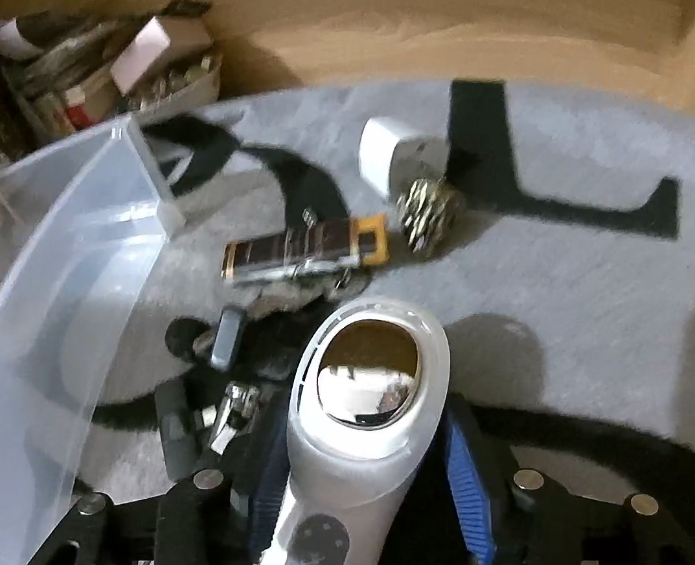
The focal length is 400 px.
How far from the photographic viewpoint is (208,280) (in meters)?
0.196

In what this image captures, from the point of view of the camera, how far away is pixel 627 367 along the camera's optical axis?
126 mm

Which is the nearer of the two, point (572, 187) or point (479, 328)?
point (479, 328)

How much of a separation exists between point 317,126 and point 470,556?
0.871 feet

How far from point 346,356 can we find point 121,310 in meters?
0.146

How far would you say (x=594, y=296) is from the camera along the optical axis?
5.86 inches

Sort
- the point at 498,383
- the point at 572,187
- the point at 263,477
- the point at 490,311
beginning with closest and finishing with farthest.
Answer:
the point at 263,477 < the point at 498,383 < the point at 490,311 < the point at 572,187

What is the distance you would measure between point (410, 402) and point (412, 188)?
0.103m

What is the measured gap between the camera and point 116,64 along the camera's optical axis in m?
0.283

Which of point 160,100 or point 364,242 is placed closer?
point 364,242

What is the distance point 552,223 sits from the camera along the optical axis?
0.586ft

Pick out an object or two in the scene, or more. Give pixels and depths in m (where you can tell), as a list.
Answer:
- patterned clip (427, 214): 0.168 m
- mat (635, 299): 0.144 m
- bin (52, 266)
- white charger plug (385, 162): 0.188 m

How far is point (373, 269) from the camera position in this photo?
18.1cm

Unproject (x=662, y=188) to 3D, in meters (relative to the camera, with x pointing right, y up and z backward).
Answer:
(0.185, 0.059, -0.178)

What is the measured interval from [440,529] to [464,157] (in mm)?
194

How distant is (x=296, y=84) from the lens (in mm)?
358

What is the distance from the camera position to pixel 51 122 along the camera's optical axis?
0.967 ft

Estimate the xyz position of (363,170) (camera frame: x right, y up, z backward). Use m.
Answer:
(0.008, 0.062, -0.213)
